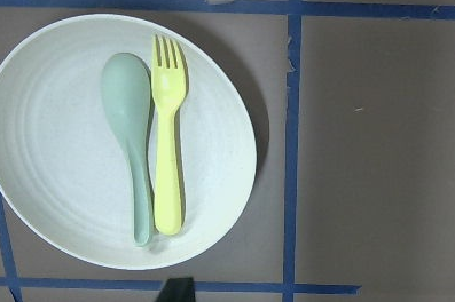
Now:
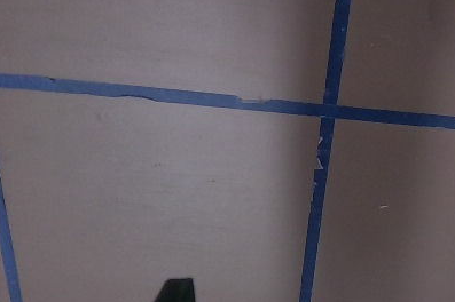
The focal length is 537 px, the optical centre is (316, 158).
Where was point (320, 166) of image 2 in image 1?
[292, 68]
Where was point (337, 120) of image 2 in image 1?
[304, 17]
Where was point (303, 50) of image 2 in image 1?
out of view
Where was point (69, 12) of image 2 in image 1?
out of view
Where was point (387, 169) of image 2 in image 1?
[359, 67]
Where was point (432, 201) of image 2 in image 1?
[407, 100]
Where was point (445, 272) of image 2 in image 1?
[429, 179]
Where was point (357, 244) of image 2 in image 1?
[337, 152]
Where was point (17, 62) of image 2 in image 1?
out of view
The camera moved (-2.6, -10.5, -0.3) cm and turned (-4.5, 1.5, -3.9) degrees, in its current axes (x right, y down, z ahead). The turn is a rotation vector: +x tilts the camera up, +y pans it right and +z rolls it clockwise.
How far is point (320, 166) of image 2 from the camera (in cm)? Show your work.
In image 1: (292, 68)
Lens distortion: small
With the camera's turn undone = (292, 68) rotated by (4.5, -1.5, 3.9) degrees = (285, 22)
Parallax in y = 22 - 166 = -144 px
Pixels from centre = 22 - 158 = -136 px
Depth = (focal length × move down - pixels from centre × move ahead) / parallax = (537 × (-10.5) - (-136) × (-0.3)) / (-144) = (-5638.5 - 40.8) / (-144) = -5679.3 / (-144) = 39.4 cm
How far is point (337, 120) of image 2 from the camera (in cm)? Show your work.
In image 1: (304, 17)
Lens distortion: small
With the camera's turn undone = (304, 17) rotated by (4.5, -1.5, 3.9) degrees = (301, -30)
Parallax in y = -30 - 120 = -150 px
Pixels from centre = -30 - 158 = -188 px
Depth = (focal length × move down - pixels from centre × move ahead) / parallax = (537 × (-10.5) - (-188) × (-0.3)) / (-150) = (-5638.5 - 56.4) / (-150) = -5694.9 / (-150) = 38.0 cm
